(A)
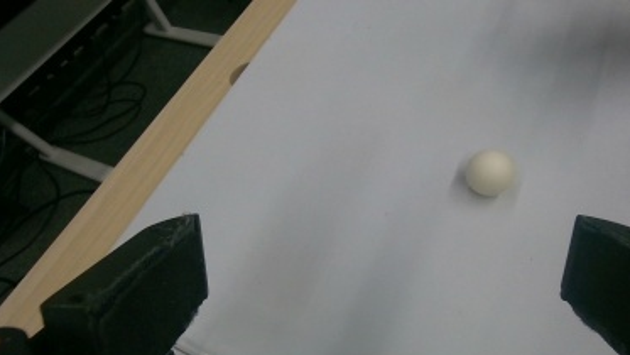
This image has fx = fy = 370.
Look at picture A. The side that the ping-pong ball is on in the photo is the right.
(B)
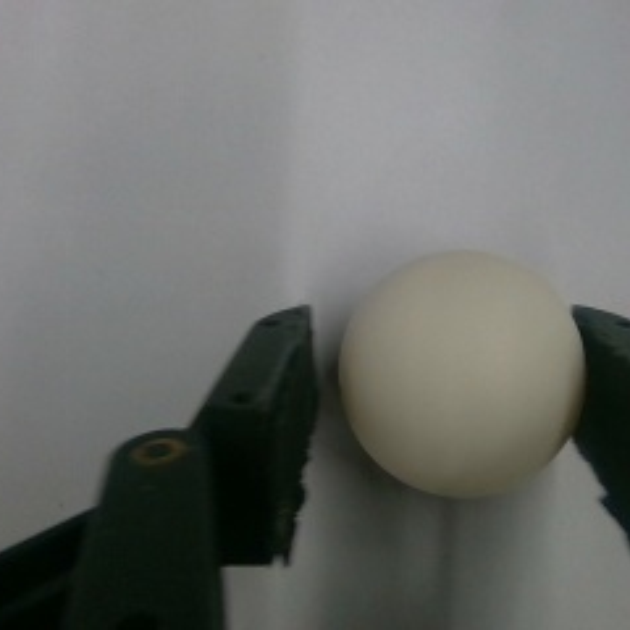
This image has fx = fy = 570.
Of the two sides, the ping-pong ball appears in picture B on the right.
